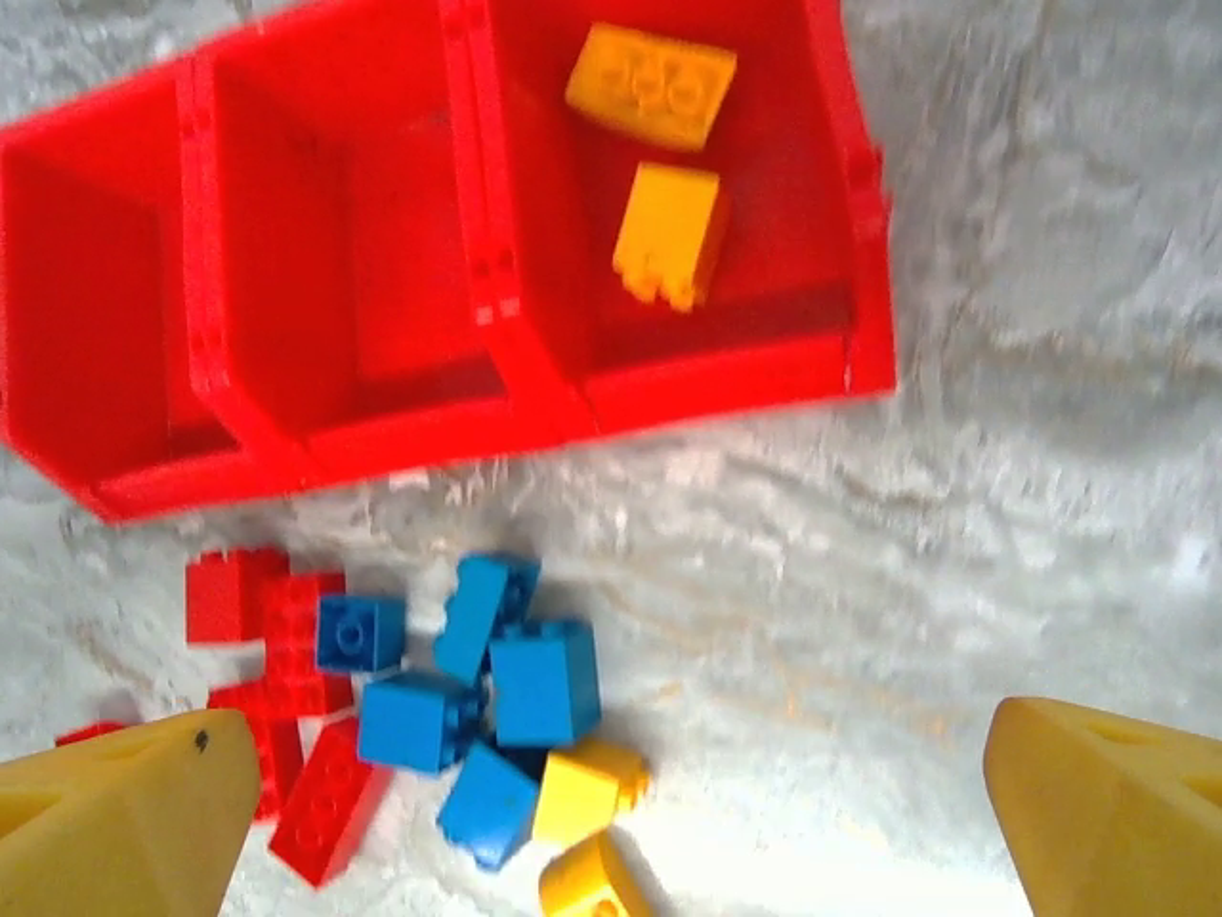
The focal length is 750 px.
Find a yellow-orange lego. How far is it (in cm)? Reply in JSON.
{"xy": [652, 86], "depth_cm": 29.3}
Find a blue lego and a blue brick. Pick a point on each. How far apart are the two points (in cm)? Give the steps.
Blue lego: pixel (545, 669), depth ≈ 27.9 cm
Blue brick: pixel (422, 717), depth ≈ 29.4 cm
Difference in the image plane ≈ 5.5 cm
Depth difference = 29.4 − 27.9 = 1.5 cm
Total distance = √(difference in the image plane² + depth difference²) = √(5.5² + 1.5²) = 5.7 cm
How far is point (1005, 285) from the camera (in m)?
0.27
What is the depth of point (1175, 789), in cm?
6.7
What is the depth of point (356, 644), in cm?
31.9
